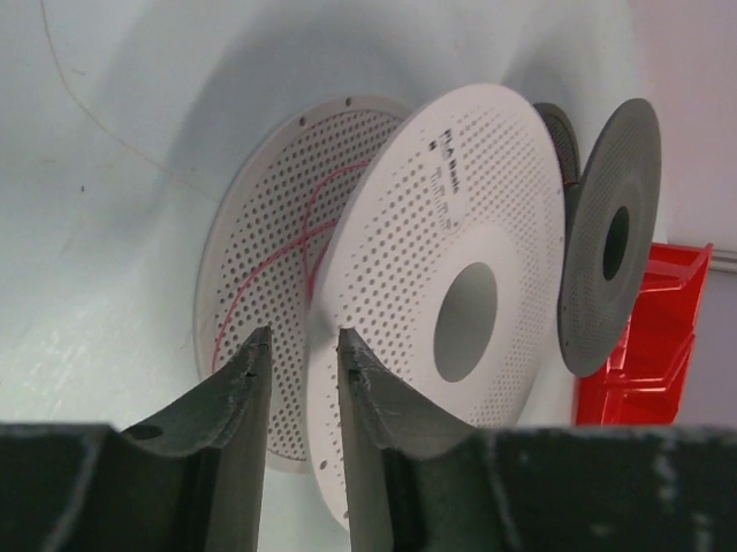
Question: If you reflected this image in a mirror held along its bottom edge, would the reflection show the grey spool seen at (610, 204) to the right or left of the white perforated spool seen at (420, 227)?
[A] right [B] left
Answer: [A] right

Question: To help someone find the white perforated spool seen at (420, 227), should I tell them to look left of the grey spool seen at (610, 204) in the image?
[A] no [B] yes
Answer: [B] yes

